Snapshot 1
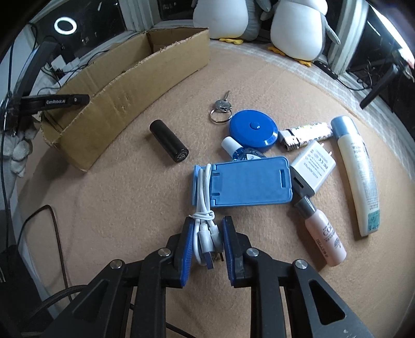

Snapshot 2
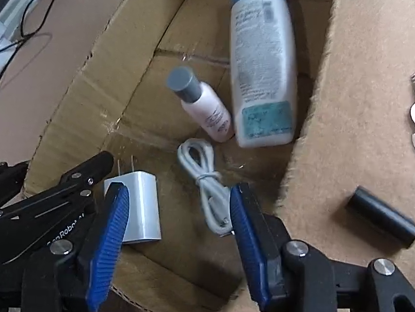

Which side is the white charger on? left
